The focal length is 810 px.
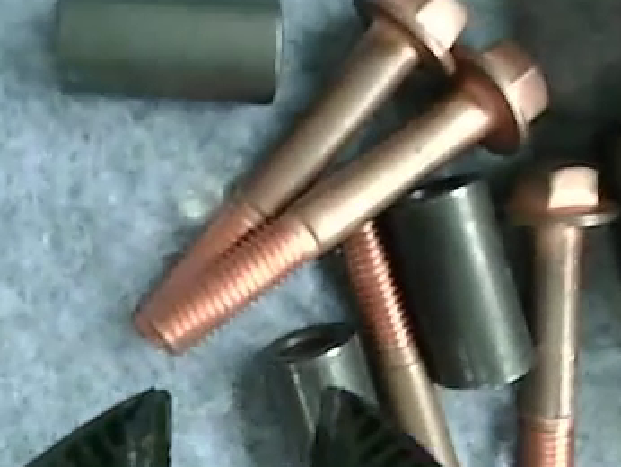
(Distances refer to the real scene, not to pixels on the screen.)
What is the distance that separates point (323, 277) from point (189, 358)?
0.093 ft

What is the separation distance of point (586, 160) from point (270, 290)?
0.06 metres

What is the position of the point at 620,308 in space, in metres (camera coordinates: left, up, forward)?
(-0.058, -0.014, 0.159)

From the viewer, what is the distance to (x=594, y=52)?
5.96 inches

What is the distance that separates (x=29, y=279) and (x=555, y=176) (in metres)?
0.09

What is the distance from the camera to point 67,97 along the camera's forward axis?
0.13 metres

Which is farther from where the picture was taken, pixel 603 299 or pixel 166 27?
pixel 603 299

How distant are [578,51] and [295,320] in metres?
0.07

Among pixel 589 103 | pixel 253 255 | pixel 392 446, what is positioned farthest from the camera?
pixel 589 103

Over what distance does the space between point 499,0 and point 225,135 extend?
2.10 inches

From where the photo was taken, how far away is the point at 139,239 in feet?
0.46

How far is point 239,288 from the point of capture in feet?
0.42

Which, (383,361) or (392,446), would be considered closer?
(392,446)

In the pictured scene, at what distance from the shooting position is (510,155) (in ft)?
0.46

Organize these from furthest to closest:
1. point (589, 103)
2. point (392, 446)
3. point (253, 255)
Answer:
point (589, 103)
point (253, 255)
point (392, 446)

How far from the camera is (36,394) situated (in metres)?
0.14

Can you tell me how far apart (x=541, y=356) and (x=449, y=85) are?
0.168 ft

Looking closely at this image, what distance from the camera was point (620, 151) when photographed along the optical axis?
14.2 centimetres

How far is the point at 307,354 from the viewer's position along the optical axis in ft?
0.45

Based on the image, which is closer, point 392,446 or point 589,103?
point 392,446

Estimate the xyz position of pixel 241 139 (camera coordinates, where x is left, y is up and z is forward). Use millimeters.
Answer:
(12, 16, 140)

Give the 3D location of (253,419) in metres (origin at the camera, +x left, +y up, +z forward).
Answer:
(0.010, -0.034, 0.147)

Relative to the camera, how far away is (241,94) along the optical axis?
0.13 meters
